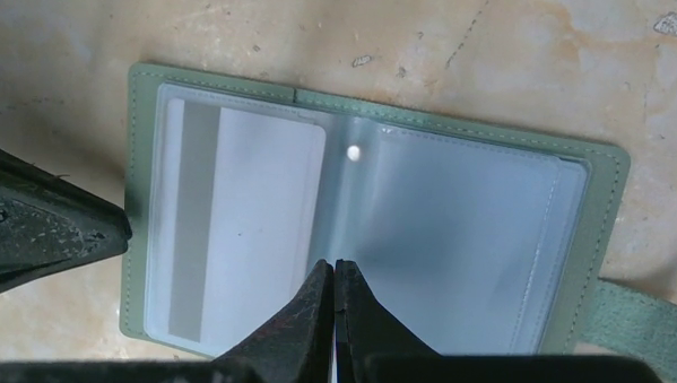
farther from camera (point (312, 315) vs point (304, 17)): point (304, 17)
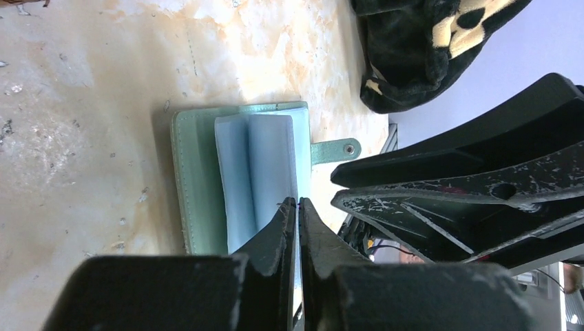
farther from camera (point (425, 249) vs point (292, 210)): point (425, 249)
